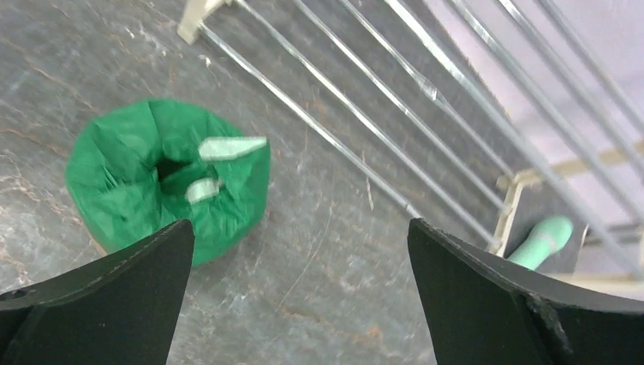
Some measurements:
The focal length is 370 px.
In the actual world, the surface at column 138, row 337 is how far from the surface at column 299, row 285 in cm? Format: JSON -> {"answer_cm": 27.7}
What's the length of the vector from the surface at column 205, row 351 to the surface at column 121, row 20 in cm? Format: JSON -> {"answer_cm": 31.0}
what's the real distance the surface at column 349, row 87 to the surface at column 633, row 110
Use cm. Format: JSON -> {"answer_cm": 42.1}
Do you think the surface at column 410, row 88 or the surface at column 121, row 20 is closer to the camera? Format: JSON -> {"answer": "surface at column 121, row 20"}
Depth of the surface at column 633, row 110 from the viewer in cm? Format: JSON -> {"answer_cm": 54.9}
